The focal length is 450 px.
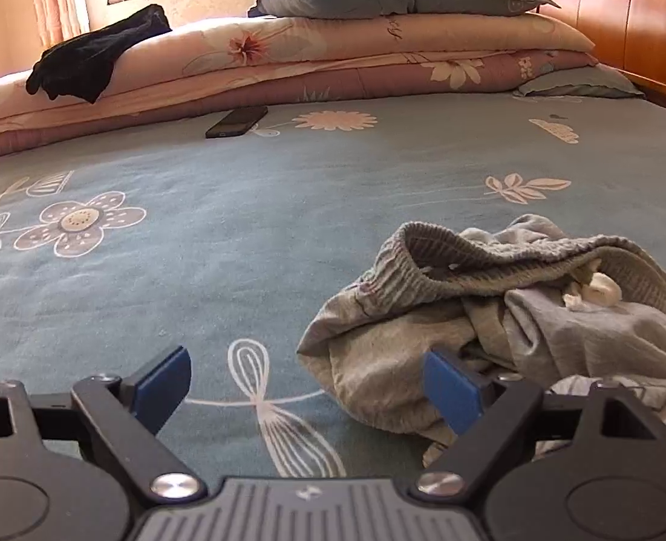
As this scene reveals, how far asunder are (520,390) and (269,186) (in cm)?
45.8

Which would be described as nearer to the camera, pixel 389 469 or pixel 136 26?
pixel 389 469

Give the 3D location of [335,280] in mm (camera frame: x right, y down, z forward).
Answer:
(2, 8, 356)

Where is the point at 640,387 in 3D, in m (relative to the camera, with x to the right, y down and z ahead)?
(0.116, 0.045, 0.136)

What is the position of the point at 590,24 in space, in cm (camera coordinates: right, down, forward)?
(82.8, -75.6, 108.9)

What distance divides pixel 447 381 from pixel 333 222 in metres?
0.327

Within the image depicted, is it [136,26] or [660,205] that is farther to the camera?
[136,26]

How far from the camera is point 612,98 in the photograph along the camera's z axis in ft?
3.134

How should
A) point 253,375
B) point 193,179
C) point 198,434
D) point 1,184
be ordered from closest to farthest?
point 198,434 < point 253,375 < point 193,179 < point 1,184

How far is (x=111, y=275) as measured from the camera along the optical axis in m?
0.371

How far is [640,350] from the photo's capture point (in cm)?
15.4

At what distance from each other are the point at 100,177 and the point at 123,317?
37.1cm

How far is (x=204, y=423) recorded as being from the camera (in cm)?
24.0

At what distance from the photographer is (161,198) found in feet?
1.690

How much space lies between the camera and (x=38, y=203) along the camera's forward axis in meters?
0.529

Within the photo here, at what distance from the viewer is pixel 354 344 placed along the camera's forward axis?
233 mm

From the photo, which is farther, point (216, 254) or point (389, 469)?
point (216, 254)

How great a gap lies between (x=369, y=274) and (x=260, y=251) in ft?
0.598

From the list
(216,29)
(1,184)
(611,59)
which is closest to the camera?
(1,184)

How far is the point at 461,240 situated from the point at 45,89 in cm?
88.2

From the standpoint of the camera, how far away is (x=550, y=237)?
27.9 centimetres

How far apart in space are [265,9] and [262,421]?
104.7 centimetres

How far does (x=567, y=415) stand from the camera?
0.270 feet
